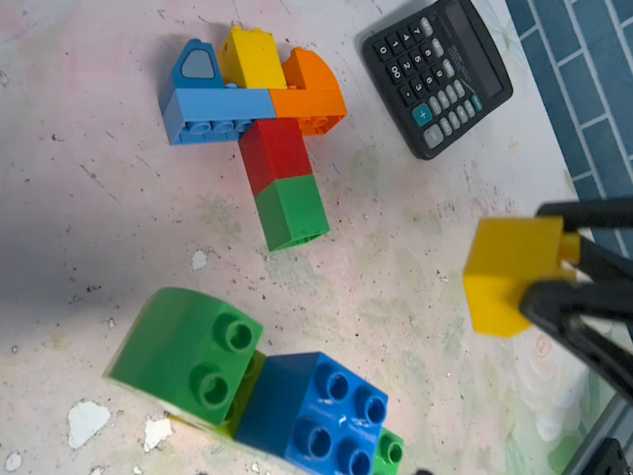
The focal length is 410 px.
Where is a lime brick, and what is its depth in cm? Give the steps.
Location: (291, 207)
Edge pixels: (282, 179), (300, 243)
Size in pixels = sqrt((300 - 282)**2 + (243 - 179)**2) = 66 px
Physical size ~ 4.0 cm
Distance = focal length * physical size / size in pixels = 410 * 4.0 / 66 = 24.8 cm
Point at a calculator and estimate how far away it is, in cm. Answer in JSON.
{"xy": [436, 68], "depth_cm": 39.4}
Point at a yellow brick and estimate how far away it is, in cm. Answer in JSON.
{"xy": [250, 60], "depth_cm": 26.5}
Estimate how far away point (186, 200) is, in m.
0.256
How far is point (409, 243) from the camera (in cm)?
35.6
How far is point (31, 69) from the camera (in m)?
0.225
